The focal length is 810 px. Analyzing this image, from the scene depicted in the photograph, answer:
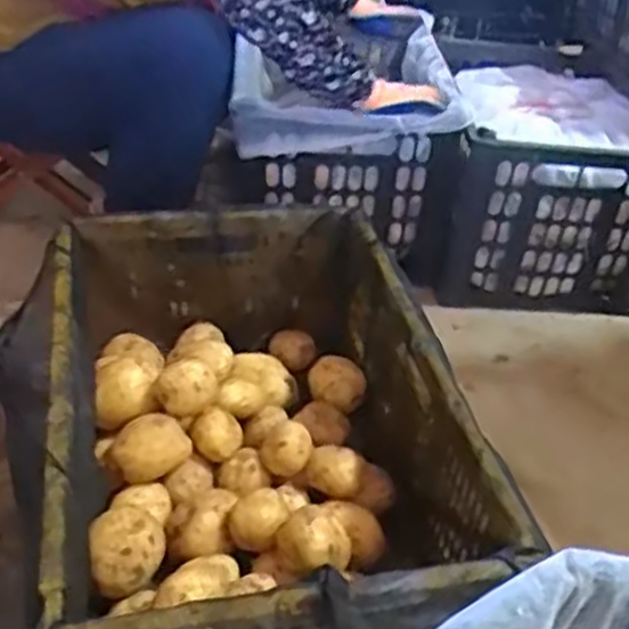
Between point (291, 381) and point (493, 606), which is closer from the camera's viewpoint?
point (493, 606)

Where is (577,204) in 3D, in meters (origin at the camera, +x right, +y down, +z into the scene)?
(0.390, -0.163, 1.195)

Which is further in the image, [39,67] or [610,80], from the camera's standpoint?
[610,80]

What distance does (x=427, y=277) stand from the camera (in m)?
1.283

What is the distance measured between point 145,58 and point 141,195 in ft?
0.798

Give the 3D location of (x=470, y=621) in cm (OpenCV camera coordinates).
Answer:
(10.0, 19.8, 51.8)

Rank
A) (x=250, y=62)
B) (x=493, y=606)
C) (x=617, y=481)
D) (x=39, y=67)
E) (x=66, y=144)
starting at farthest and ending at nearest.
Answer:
(x=250, y=62) > (x=66, y=144) > (x=39, y=67) > (x=617, y=481) > (x=493, y=606)

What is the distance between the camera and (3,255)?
1.301 metres

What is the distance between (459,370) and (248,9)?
1.840ft

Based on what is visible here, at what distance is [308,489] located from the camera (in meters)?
0.868

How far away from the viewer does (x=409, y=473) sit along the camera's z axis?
879 mm

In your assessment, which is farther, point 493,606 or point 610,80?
point 610,80

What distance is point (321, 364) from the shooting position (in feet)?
3.434

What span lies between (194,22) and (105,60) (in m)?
0.132

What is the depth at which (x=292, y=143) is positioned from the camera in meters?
1.154

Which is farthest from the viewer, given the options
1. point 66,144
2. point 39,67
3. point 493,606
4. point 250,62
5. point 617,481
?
point 250,62

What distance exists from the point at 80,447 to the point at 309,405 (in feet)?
0.954

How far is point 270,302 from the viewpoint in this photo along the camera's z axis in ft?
3.592

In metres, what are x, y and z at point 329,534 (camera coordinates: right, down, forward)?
(0.015, 0.211, 0.774)

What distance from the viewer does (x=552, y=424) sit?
3.556 ft

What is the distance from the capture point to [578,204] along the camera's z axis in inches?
47.01

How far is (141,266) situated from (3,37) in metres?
0.356

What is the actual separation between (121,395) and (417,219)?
57.1 cm
